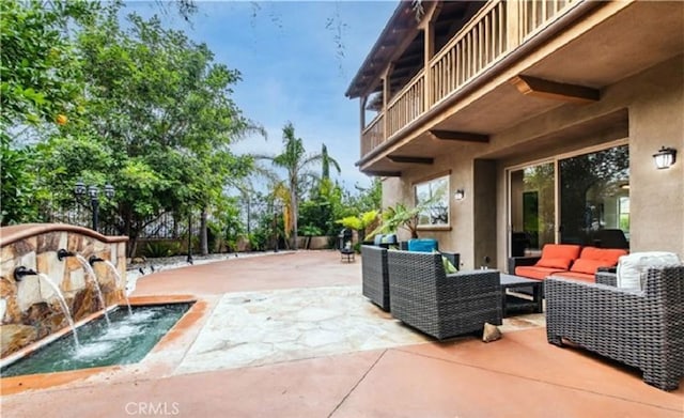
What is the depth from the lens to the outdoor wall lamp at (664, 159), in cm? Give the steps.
Edge pixels: (652, 155), (676, 155)
Actual size across the line of sight ≈ 25.8 cm
Size in pixels = 676 − 652 = 24 px
Focal length ≈ 340 px
Depth = focal length × actual size / size in pixels = 340 × 25.8 / 24 = 365.5 cm
